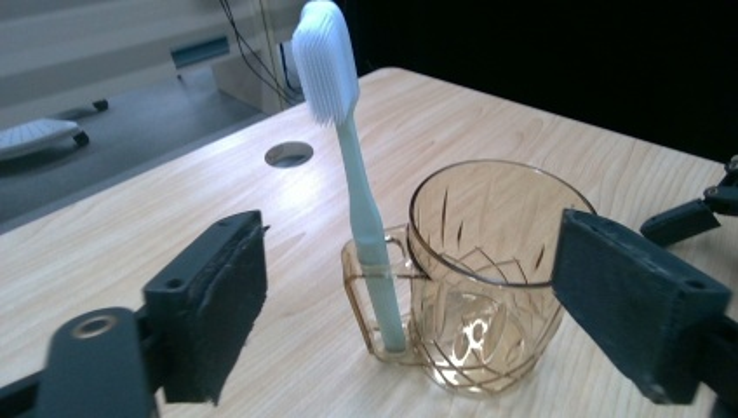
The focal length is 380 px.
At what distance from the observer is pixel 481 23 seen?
1.06 metres

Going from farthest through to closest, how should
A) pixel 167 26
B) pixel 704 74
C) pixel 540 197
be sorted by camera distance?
pixel 167 26 > pixel 704 74 > pixel 540 197

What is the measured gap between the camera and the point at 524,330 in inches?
5.96

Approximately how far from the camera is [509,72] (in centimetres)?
106.6

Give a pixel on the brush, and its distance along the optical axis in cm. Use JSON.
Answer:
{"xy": [348, 164], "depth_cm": 12.5}

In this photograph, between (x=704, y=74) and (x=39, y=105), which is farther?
(x=39, y=105)

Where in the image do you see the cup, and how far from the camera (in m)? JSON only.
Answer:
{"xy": [483, 279], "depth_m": 0.133}

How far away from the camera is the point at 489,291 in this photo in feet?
0.45

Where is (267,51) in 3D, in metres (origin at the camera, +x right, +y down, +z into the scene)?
(-0.409, -0.632, 1.507)

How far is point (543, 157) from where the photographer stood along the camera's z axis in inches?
14.50

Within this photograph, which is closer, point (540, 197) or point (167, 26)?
point (540, 197)

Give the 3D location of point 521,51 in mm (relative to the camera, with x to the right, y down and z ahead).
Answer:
(408, -424, 1009)

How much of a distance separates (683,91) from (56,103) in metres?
1.61

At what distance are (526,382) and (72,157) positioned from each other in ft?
5.98

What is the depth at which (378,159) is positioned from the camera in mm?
376

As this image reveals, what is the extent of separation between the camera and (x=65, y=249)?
0.963 feet

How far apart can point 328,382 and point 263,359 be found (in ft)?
0.14

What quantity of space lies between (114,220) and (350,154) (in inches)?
11.39

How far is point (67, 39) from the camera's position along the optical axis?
1.05 m
